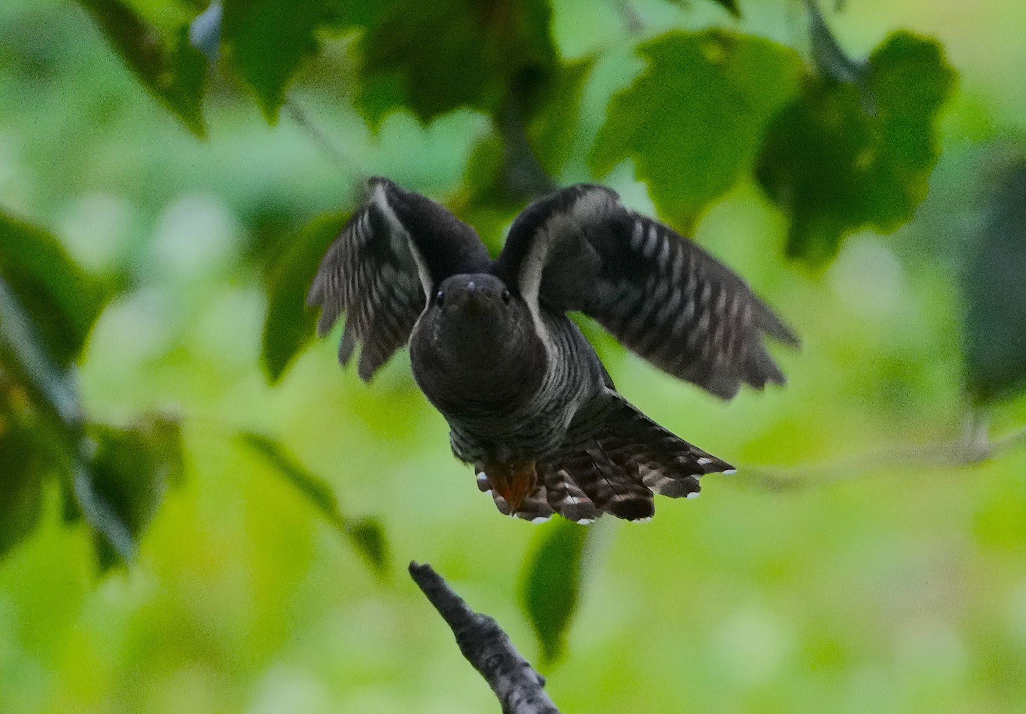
the spot at (483, 75) or the spot at (982, 323) in front:
The spot at (982, 323)
camera range to the green leaf at (857, 147):
67 centimetres
the spot at (397, 326) depth (from camera):
75 centimetres
the spot at (412, 9) depth value:
66 centimetres
the green leaf at (857, 147) / the spot at (412, 9) distance:
19 centimetres
